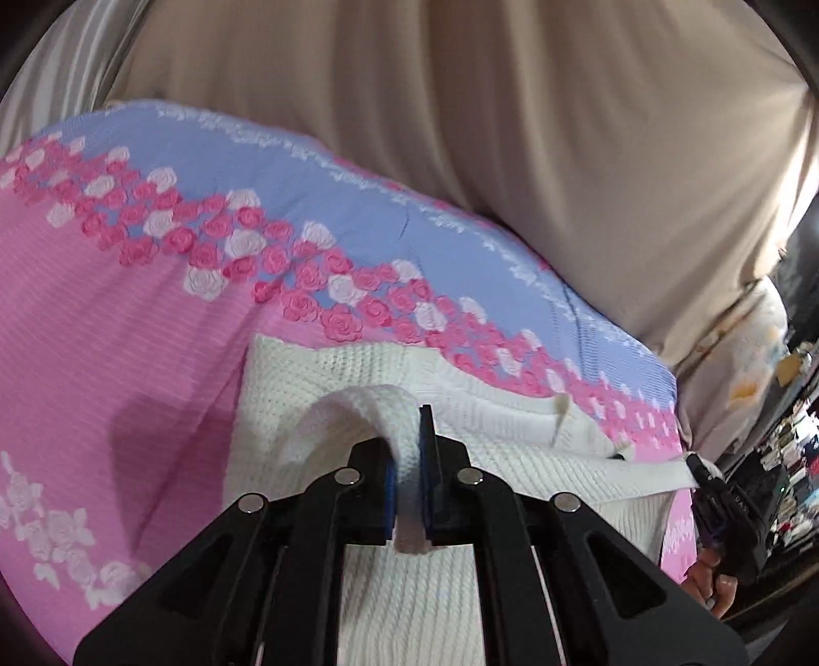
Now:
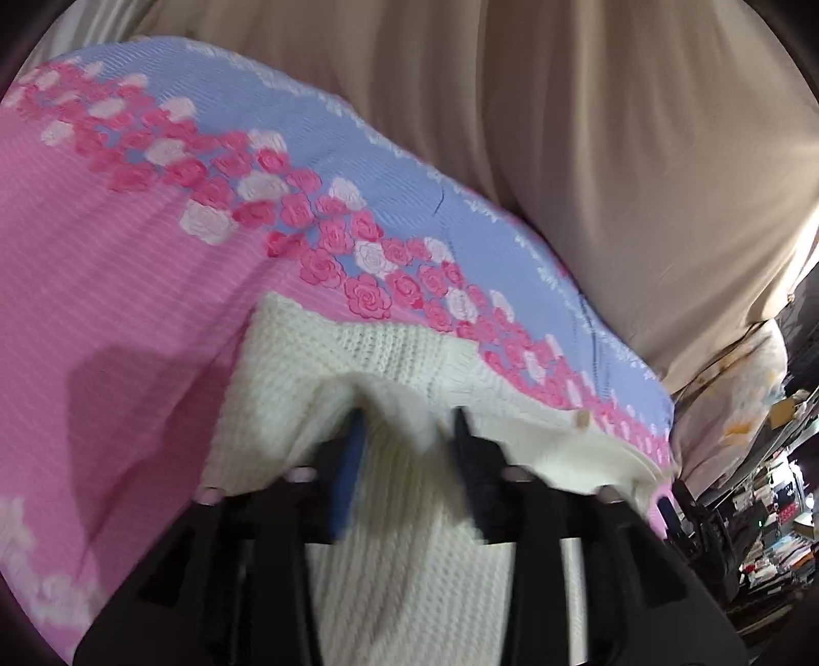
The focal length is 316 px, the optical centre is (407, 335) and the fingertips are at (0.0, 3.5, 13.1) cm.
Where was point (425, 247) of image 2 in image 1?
[393, 270]
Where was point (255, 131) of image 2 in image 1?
[232, 192]
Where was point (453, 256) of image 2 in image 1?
[421, 272]
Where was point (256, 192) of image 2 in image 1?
[239, 250]
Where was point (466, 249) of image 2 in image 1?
[433, 264]
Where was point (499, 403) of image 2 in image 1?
[469, 399]
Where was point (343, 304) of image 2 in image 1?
[321, 333]
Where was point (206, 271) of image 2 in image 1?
[209, 323]
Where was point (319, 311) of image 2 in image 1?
[299, 342]
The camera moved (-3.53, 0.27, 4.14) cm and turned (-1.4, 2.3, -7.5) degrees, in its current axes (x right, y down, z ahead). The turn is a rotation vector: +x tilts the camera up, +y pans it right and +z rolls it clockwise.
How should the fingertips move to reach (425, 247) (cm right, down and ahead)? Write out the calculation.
Same point in image 1: (393, 270)
Lens distortion: small
With the camera's turn undone = (393, 270) rotated by (1.4, -2.3, 7.5) degrees = (389, 260)
Shift in x = 389 - 425 = -36 px
Pixels from centre = 389 - 407 = -18 px
Depth = (focal length × move right - pixels from centre × move ahead) / shift = (316 × (-3.53) - (-18) × 4.14) / (-36) = (-1115.48 - (-74.52)) / (-36) = -1040.96 / (-36) = 28.9 cm
Right of the camera ≈ 1.7 cm
Down from the camera ≈ -8.2 cm
From the fingertips = (right, down, depth) - fingertips = (1.7, -8.2, 28.9) - (0.0, 3.5, 13.1) = (1.7, -11.7, 15.8) cm
Between the fingers? no
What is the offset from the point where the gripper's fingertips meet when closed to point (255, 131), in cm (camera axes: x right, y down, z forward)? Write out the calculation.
Same point in image 1: (232, 192)
Lens distortion: too large to triangulate
Depth ≈ 21.2 cm
Right of the camera ≈ -13.4 cm
Down from the camera ≈ -17.9 cm
From the fingertips = (right, down, depth) - fingertips = (-13.4, -17.9, 21.2) - (0.0, 3.5, 13.1) = (-13.4, -21.4, 8.1) cm
Between the fingers? no
